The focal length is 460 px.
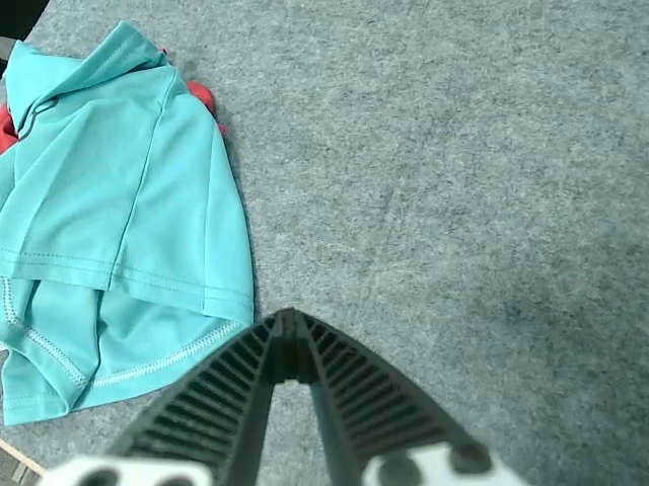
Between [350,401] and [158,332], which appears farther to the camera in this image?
[158,332]

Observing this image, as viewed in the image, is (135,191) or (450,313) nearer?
(450,313)

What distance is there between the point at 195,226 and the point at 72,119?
0.101 metres

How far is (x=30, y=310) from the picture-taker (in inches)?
11.70

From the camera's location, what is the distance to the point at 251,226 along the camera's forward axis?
305mm

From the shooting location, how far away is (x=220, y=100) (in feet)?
1.120

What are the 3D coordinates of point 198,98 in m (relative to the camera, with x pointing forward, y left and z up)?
(0.322, 0.087, 0.102)

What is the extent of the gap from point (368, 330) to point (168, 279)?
132 millimetres

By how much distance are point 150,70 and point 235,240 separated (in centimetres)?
13.7

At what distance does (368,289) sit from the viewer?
273mm

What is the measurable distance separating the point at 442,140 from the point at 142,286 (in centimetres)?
21.2

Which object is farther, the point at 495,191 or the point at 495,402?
the point at 495,191

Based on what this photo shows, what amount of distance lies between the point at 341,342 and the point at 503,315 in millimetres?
168

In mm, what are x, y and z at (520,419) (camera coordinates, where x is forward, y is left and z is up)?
(235, -101, -90)

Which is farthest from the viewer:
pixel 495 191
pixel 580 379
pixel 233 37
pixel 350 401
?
pixel 233 37

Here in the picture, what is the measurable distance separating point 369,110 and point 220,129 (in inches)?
4.24

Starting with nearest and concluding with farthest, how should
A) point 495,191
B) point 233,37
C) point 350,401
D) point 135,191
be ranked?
point 350,401, point 495,191, point 135,191, point 233,37

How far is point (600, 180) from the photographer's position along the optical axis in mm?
259

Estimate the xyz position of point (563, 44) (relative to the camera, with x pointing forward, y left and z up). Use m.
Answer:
(0.289, -0.151, 0.126)

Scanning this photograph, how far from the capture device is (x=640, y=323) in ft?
0.770

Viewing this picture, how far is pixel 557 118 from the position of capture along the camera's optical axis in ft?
0.904

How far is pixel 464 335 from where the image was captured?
0.253 metres

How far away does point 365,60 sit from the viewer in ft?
1.052
